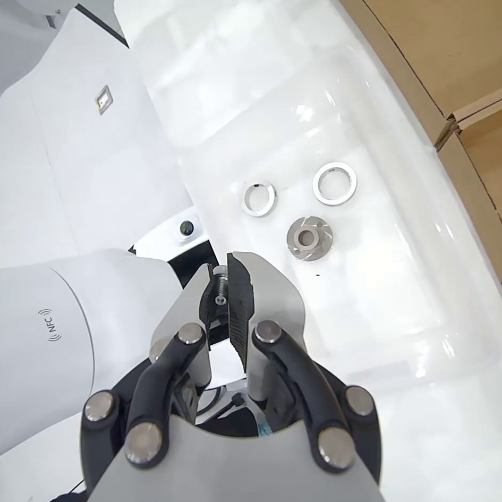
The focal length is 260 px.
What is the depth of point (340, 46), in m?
0.283
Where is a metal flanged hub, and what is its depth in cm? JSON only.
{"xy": [309, 236], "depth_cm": 30.7}
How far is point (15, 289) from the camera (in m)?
0.284
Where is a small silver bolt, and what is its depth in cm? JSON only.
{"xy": [143, 438], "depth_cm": 5.7}
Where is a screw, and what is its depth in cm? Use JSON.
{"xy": [224, 279], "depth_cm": 12.7}
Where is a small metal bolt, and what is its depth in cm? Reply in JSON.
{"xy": [99, 405], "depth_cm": 7.0}
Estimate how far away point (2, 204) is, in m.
1.971
